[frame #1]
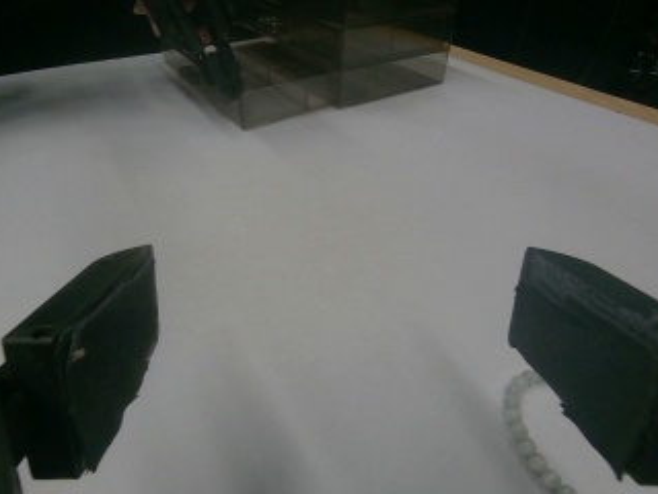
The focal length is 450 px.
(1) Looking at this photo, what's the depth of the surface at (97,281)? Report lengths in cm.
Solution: ~7.6 cm
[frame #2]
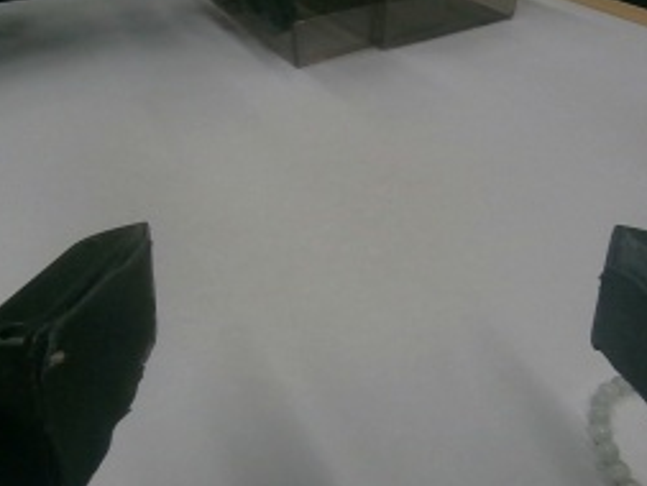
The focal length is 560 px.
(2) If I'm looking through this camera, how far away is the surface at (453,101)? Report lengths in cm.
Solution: ~33.8 cm
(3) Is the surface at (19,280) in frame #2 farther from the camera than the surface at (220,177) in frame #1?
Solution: no
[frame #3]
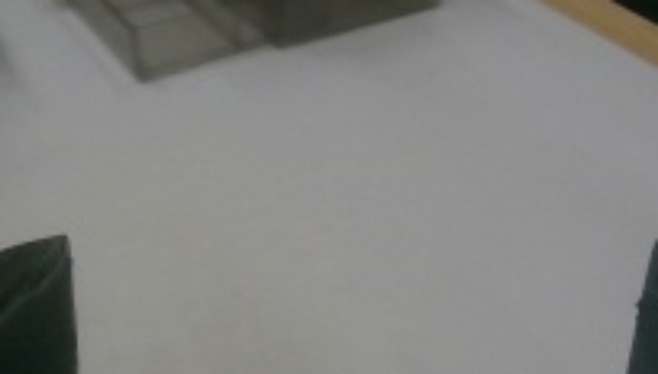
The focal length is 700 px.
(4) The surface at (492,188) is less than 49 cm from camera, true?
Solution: yes
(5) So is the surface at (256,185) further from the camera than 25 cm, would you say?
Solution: yes
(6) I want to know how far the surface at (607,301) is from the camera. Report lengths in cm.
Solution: ~29.2 cm
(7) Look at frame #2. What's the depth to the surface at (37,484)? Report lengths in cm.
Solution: ~6.9 cm
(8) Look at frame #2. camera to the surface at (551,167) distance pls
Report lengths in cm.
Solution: ~28.1 cm
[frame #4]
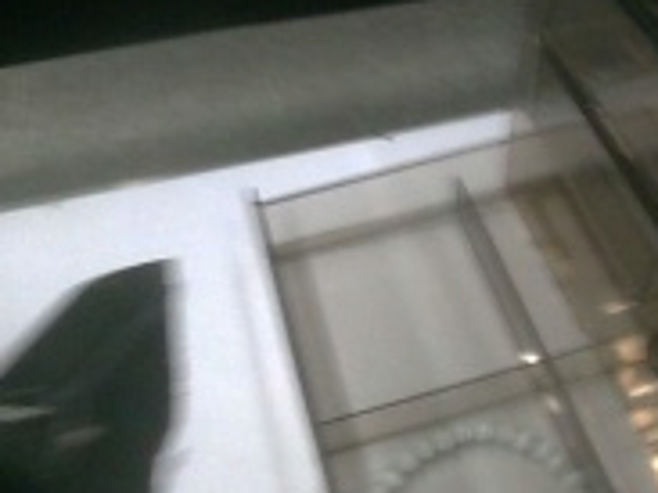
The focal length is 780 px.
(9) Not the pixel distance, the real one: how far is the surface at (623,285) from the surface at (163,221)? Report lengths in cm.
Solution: ~15.5 cm
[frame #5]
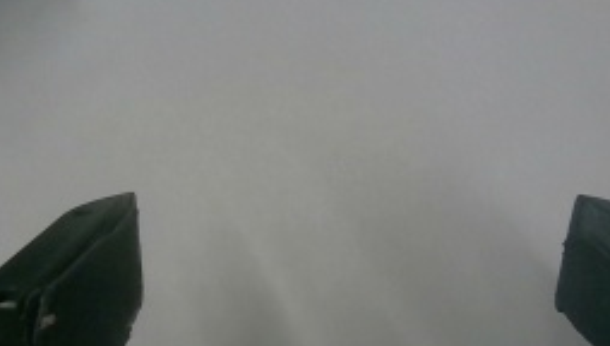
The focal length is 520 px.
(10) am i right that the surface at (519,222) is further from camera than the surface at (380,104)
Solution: no
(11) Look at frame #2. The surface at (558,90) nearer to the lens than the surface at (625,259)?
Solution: no
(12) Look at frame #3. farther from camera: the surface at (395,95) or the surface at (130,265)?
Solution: the surface at (395,95)
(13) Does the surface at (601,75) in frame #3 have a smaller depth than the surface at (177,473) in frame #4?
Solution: no
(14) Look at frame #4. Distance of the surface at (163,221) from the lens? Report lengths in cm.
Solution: ~27.5 cm
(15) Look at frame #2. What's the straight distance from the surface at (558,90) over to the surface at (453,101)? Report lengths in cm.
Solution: ~6.8 cm
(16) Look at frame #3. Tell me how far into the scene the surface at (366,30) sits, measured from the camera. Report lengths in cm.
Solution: ~44.7 cm
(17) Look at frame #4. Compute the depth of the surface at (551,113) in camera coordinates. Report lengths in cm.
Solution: ~21.9 cm
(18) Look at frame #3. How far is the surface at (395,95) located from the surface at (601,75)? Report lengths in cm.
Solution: ~13.3 cm
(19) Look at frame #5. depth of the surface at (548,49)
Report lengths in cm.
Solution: ~21.3 cm
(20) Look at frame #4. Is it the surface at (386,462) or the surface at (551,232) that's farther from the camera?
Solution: the surface at (551,232)
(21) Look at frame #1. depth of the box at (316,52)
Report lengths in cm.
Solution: ~40.6 cm
